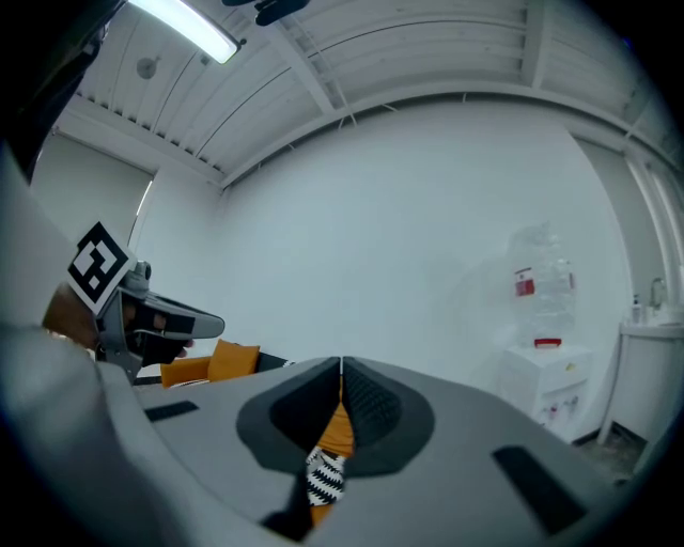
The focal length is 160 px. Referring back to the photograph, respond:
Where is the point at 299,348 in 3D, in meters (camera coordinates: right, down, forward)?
(-0.291, 0.483, 0.986)

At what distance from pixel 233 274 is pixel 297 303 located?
94.7cm

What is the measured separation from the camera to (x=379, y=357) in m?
0.773

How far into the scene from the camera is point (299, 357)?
3.198 feet

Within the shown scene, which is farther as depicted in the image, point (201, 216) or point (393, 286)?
point (201, 216)

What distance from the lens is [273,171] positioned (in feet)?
5.012

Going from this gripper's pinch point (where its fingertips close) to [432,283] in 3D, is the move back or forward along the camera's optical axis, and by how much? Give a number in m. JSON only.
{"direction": "forward", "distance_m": 0.625}

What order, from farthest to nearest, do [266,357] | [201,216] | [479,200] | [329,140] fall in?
[201,216]
[329,140]
[266,357]
[479,200]

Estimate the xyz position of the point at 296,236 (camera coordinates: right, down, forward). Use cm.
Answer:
(-35.4, -29.2, 115.8)

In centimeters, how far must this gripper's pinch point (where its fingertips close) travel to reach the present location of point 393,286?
75.3

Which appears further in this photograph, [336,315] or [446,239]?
[336,315]

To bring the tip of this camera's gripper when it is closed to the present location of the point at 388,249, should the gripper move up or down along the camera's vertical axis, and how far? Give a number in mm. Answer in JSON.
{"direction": "up", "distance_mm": 196}

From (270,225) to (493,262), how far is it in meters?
1.590

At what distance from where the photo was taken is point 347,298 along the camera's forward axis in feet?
2.976

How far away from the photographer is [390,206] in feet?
2.920

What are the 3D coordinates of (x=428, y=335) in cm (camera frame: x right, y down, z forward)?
(40.5, 29.1, 69.7)

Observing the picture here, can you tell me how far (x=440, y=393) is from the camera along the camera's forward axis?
0.180 feet

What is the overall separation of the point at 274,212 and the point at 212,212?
1236mm

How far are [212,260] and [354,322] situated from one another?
1.973m

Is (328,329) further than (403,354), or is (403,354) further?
(328,329)

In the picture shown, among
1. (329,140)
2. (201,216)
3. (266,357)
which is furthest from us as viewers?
(201,216)

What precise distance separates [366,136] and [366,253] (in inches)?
41.16

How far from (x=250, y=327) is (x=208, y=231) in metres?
1.474

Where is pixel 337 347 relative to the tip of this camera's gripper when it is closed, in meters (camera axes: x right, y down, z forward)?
(-0.032, 0.364, 0.773)

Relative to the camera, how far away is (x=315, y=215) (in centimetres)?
111.8

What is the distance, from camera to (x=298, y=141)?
141.0 centimetres

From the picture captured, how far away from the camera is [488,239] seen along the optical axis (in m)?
0.636
